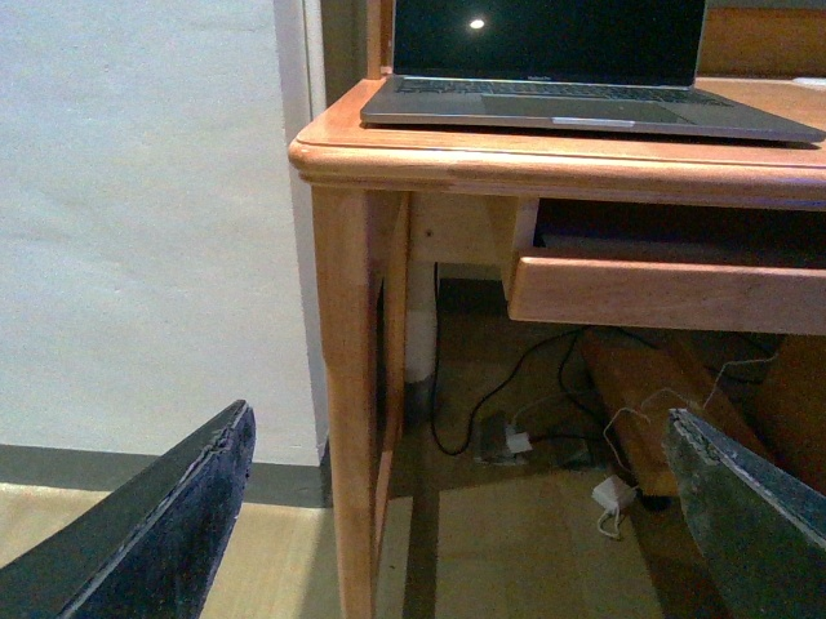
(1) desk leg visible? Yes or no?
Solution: Yes
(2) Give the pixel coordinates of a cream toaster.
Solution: No cream toaster visible
